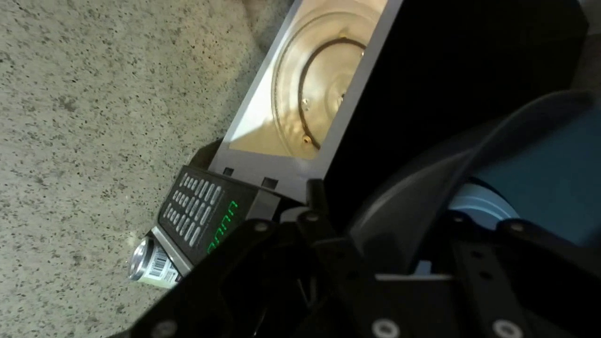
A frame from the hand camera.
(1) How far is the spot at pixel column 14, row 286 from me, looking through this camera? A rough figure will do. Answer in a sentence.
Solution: Seen from the camera, the spot at pixel column 14, row 286 lies at a depth of 15 inches.
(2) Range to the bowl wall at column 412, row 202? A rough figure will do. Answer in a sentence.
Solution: The bowl wall at column 412, row 202 is at a depth of 5 inches.
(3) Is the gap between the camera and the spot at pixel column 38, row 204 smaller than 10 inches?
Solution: no
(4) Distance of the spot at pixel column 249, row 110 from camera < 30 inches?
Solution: yes
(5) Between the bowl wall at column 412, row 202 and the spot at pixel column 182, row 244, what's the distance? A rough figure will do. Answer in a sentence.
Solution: The spot at pixel column 182, row 244 lies at a distance from the bowl wall at column 412, row 202 of about 9 inches.
